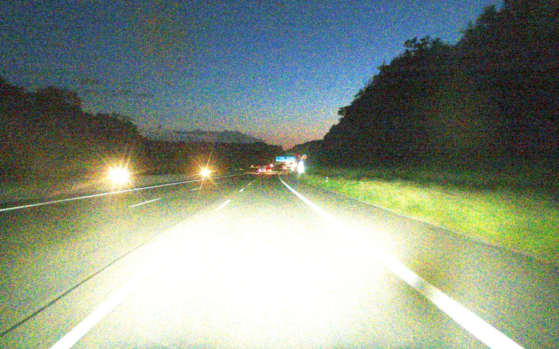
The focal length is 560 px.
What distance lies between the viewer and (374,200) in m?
26.8

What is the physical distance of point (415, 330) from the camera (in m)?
5.57

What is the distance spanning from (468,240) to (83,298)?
29.8 ft

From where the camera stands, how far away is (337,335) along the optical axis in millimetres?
5334

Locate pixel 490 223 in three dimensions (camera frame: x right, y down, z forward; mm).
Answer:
(4988, 1105, 13305)

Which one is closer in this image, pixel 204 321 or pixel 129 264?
pixel 204 321

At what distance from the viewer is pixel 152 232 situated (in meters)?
13.4

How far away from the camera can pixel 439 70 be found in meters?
74.7

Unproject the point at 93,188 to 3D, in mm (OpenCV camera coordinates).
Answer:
(-11858, 861, 35882)

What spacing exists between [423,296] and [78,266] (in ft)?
17.3

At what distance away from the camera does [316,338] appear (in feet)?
17.4

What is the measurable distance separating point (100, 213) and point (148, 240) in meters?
7.72

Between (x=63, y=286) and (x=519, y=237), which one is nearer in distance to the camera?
(x=63, y=286)

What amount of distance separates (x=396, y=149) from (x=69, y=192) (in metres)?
34.2

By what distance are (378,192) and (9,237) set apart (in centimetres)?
1825

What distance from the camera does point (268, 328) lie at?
18.2 ft

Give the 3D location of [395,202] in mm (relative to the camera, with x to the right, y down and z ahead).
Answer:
(4761, 1094, 23223)

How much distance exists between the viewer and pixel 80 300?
6585 millimetres

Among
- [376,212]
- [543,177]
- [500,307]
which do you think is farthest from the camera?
[376,212]

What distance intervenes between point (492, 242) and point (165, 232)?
753cm

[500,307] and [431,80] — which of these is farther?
[431,80]

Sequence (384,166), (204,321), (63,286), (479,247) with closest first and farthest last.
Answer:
(204,321)
(63,286)
(479,247)
(384,166)

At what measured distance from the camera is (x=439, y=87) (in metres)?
69.4
